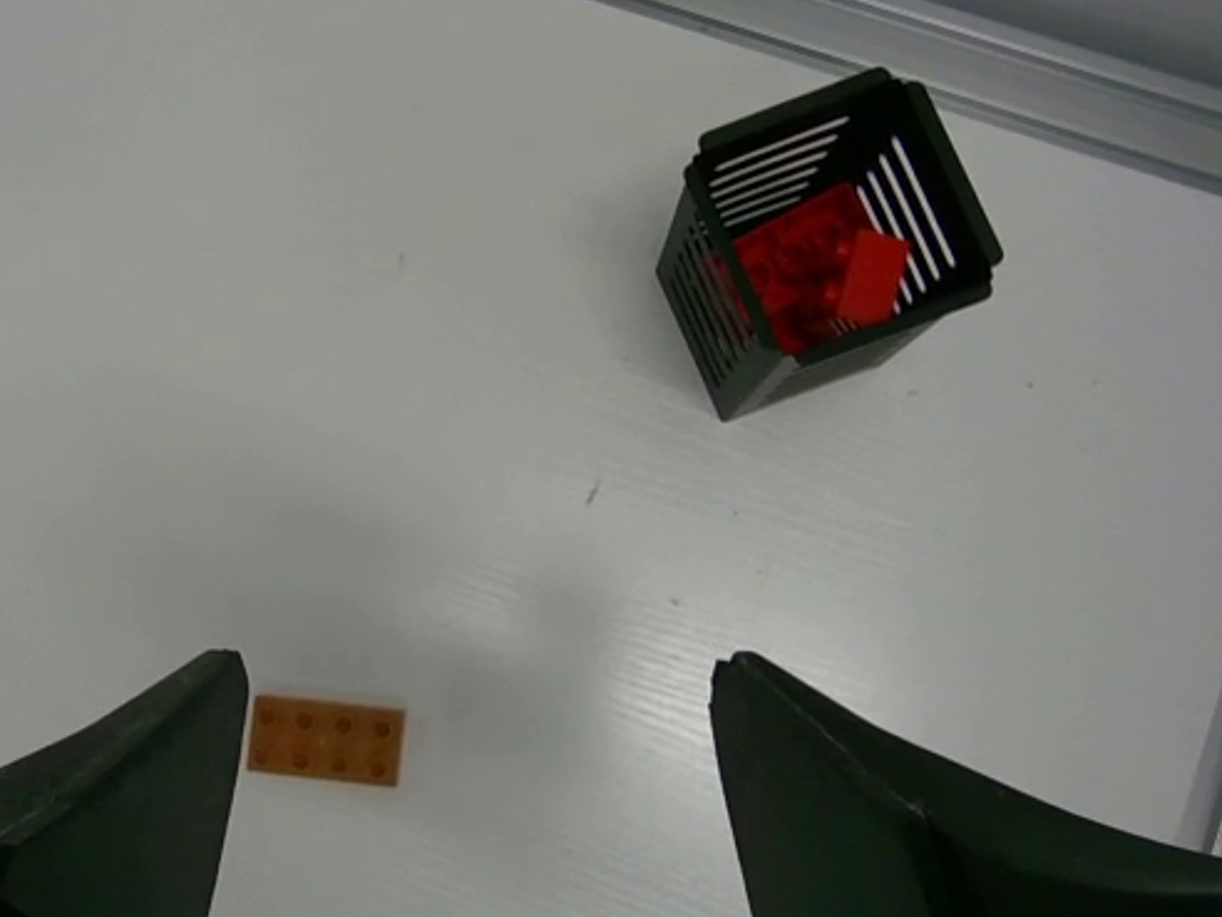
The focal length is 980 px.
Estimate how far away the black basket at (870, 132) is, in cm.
37.9
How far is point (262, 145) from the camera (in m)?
0.443
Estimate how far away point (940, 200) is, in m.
0.327
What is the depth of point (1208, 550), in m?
0.406
